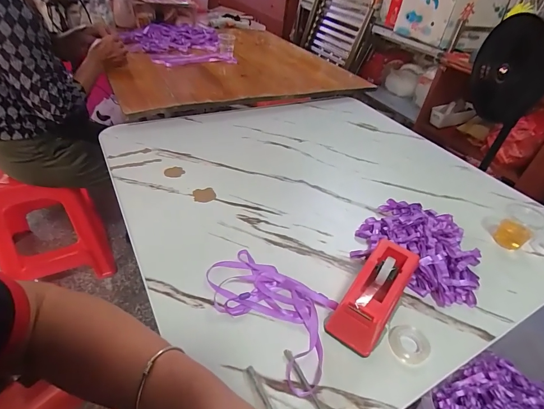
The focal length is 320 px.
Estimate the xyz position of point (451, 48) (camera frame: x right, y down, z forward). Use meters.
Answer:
(0.943, -0.815, 1.696)

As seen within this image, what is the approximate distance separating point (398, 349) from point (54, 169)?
3.426 ft

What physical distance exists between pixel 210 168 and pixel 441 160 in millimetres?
593

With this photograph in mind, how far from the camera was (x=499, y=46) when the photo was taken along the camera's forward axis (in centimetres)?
112.5

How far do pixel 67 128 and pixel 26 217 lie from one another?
2.582 feet

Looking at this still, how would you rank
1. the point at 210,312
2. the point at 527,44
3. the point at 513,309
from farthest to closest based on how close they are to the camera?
the point at 527,44 > the point at 513,309 > the point at 210,312

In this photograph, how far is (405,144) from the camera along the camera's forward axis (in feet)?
2.975

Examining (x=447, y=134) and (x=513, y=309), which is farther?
(x=447, y=134)

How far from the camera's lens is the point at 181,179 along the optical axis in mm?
658

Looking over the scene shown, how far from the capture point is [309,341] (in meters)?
0.400

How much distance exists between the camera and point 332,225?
0.581m

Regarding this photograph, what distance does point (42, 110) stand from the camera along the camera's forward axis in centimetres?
84.6

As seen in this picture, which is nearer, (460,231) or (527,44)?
(460,231)

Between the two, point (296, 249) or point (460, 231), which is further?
point (460, 231)

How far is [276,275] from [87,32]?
43.62 inches

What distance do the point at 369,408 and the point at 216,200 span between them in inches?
16.32

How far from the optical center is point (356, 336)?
1.239ft

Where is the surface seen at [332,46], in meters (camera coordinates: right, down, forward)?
(0.484, -1.254, 2.570)

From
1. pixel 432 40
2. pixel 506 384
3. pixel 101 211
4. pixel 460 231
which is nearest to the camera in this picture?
pixel 460 231

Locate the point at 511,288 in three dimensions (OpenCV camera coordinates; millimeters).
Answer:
(384, 135, 508)

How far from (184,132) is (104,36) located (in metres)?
0.499

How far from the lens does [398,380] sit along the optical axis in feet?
1.238

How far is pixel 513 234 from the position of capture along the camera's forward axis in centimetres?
58.4
